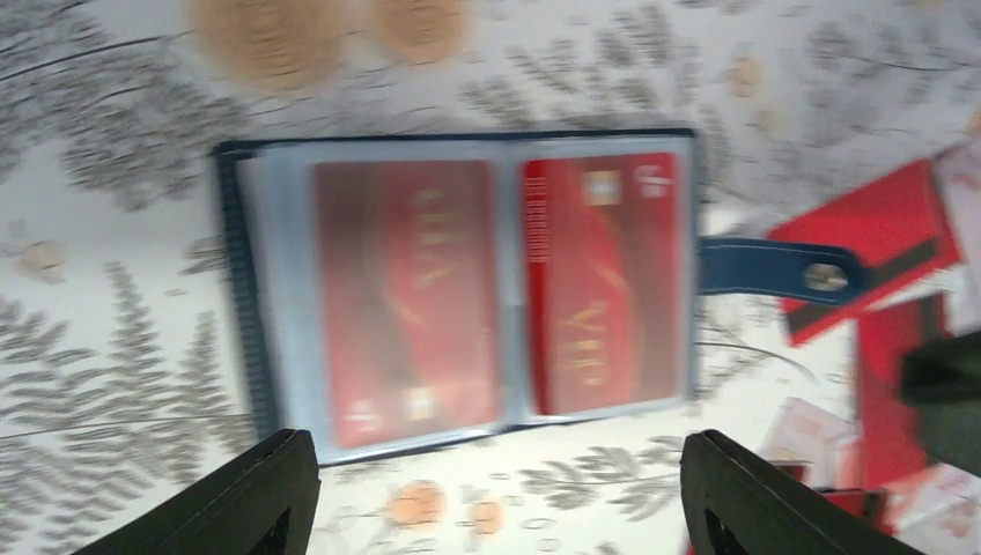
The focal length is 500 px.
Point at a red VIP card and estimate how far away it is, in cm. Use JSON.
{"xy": [403, 211], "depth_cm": 14.6}
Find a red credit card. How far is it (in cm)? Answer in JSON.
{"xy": [884, 220], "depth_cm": 21.0}
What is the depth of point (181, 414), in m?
0.152
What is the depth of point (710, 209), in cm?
18.8
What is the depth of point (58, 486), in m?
0.147
